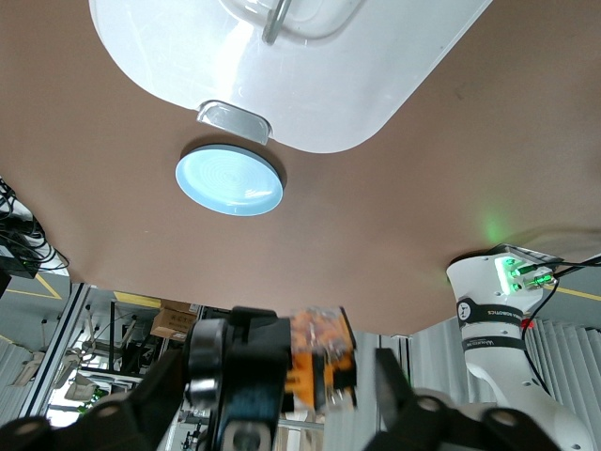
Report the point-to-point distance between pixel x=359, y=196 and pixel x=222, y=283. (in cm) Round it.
59 cm
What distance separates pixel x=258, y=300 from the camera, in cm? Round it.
119 cm
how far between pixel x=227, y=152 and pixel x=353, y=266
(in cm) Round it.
46 cm
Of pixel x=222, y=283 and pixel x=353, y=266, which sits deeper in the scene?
pixel x=222, y=283
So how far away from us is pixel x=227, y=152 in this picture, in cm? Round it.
57 cm
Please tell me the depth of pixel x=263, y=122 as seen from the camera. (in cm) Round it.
32 cm
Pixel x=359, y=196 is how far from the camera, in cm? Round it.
66 cm
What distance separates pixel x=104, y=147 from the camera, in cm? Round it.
60 cm
